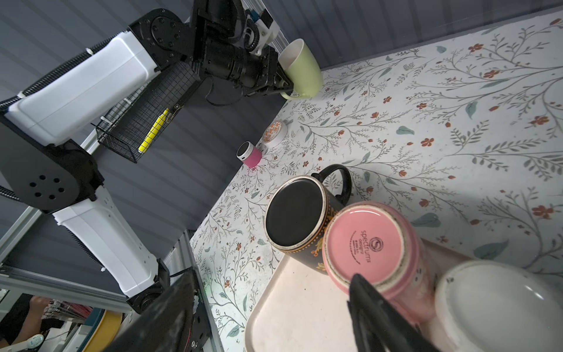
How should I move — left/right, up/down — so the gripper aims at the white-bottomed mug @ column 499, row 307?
Depth aside, aligning with the white-bottomed mug @ column 499, row 307 needs a move of 14.0 cm right and 3.6 cm down.
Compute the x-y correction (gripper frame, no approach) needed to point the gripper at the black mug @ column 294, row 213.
In the gripper frame, pointing the fingers straight at the black mug @ column 294, row 213 calls for a shift of 3.3 cm right and 7.8 cm down.
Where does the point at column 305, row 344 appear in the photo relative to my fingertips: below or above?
In the photo, the point at column 305, row 344 is below the fingertips.
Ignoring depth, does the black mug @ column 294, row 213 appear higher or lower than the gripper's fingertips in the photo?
The black mug @ column 294, row 213 is higher in the photo.
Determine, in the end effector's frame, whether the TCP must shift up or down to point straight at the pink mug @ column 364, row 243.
In the gripper's frame, the vertical direction toward the pink mug @ column 364, row 243 is down.
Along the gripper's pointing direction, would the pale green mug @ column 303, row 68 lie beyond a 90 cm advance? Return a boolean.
false
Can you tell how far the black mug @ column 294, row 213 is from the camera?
Seen from the camera, the black mug @ column 294, row 213 lies at a depth of 26.3 cm.
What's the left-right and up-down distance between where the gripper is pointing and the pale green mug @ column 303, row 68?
In the plane perpendicular to the gripper's axis, the tool must move to align with the pale green mug @ column 303, row 68 by 7.3 cm right and 8.1 cm up.
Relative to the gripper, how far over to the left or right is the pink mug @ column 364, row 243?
The horizontal offset in the image from the tool tip to the pink mug @ column 364, row 243 is 8.8 cm right.
